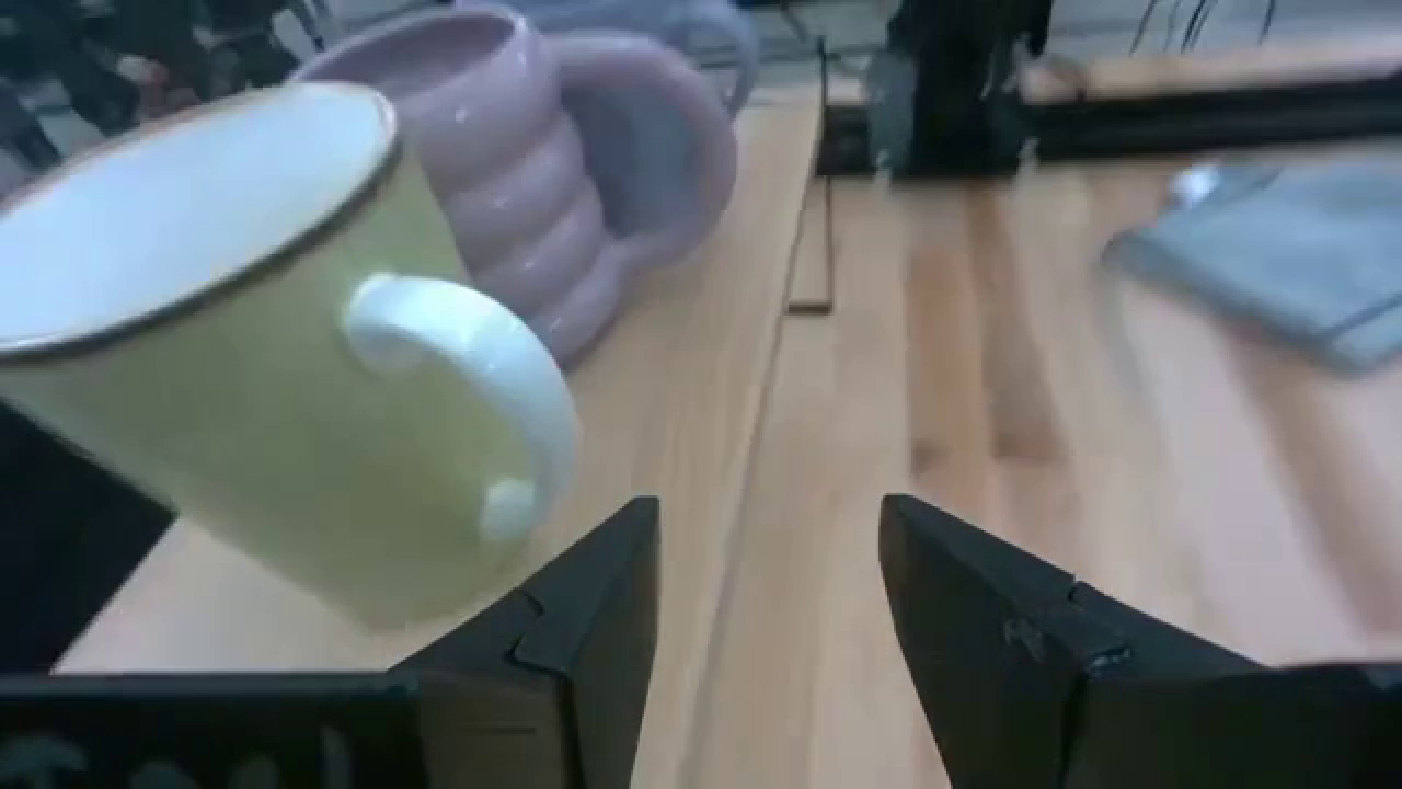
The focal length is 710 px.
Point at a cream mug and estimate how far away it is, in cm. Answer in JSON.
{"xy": [242, 349], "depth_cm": 13.3}
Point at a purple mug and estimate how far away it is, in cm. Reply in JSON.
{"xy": [515, 163], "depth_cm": 21.4}
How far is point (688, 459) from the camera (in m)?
0.227
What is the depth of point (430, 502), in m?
0.177
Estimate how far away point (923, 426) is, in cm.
40.4
